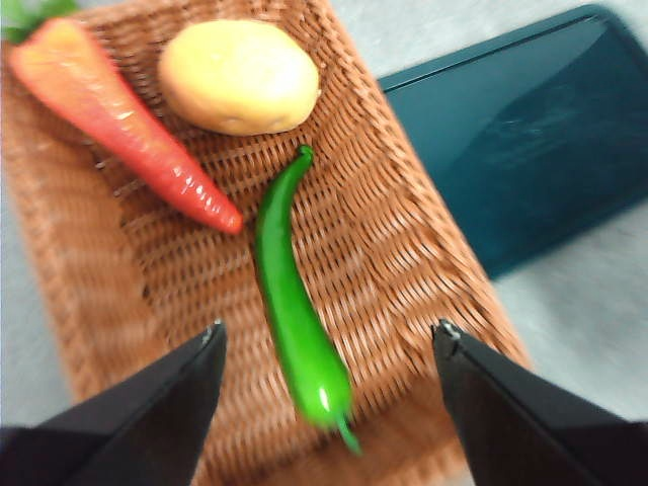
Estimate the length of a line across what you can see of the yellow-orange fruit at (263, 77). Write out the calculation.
Real size ≈ 9.0 cm
Endpoints: (159, 77), (320, 77)
Apparent size = 320 - 159 = 161 px
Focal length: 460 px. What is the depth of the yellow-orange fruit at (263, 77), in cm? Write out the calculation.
Distance = focal length · real size / apparent size = 460 · 9.0 / 161 = 25.7 cm
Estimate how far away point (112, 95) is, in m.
0.233
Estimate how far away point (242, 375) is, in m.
0.253
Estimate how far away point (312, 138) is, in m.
0.302
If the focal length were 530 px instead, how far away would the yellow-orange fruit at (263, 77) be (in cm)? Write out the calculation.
Distance = focal length · real size / apparent size = 530 · 9.0 / 161 = 29.6 cm
